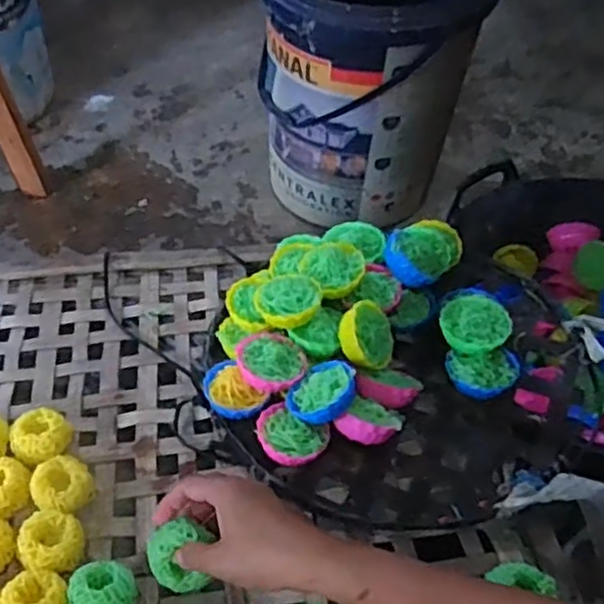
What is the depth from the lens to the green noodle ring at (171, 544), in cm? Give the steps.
Edge pixels: (181, 516), (181, 594)
Actual span across the view: about 5.8 cm
Span in pixels = 594 - 516 = 78 px
Focal length: about 680 px
Depth = focal length * actual span / span in pixels = 680 * 5.8 / 78 = 50.6 cm
